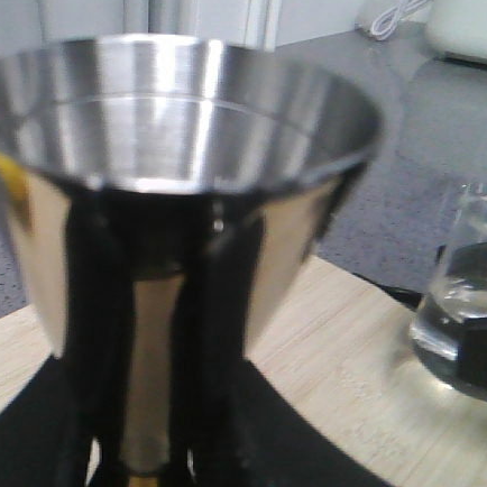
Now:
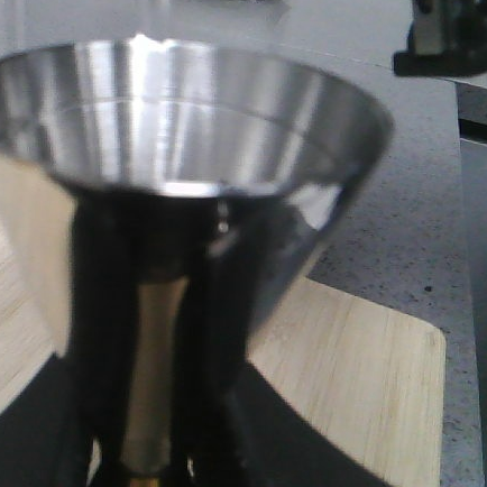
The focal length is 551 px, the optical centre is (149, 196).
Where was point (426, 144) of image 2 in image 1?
out of view
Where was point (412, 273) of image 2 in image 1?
out of view
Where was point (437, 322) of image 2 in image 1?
out of view
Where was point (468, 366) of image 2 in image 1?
out of view
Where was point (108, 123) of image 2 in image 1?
moved
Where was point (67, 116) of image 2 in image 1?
moved
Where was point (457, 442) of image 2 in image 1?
out of view
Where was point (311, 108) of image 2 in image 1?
moved
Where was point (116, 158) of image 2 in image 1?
moved
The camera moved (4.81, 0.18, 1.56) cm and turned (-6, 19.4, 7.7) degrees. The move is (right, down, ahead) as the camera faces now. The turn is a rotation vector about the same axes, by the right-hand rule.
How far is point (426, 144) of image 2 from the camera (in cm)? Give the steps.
In image 1: out of view, so can't triangulate
Depth by eye ~ 46.2 cm
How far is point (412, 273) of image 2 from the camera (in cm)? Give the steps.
In image 1: out of view, so can't triangulate
Depth by eye ~ 30.4 cm
